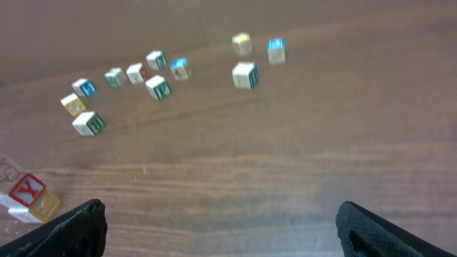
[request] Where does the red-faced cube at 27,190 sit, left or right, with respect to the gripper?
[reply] left
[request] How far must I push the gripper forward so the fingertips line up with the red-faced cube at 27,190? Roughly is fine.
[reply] 13 cm
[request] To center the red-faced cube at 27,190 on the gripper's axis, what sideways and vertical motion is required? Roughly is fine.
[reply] 22 cm to the left; 10 cm down
